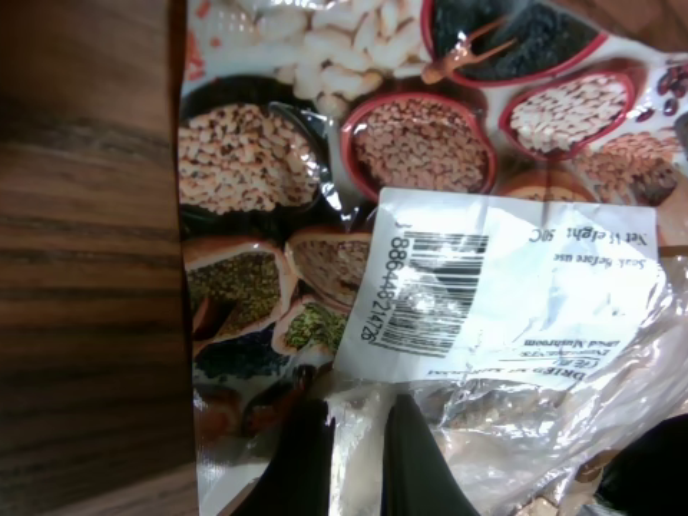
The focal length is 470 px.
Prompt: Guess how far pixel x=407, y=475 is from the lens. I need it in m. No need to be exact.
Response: 0.07m

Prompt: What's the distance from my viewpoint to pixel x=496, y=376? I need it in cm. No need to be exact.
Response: 9cm

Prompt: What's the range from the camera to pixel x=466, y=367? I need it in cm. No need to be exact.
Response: 9cm

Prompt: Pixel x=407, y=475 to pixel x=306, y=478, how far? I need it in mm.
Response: 14mm

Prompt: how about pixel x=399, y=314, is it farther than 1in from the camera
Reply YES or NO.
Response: YES

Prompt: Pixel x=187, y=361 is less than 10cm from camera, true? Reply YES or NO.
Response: YES

